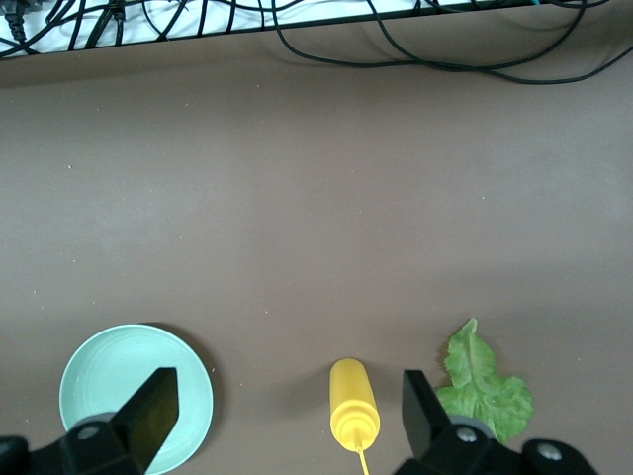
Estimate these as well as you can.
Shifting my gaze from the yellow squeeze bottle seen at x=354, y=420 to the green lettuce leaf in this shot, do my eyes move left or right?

right

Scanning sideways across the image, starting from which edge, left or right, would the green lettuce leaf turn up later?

left

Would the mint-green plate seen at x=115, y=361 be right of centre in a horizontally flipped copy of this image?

yes

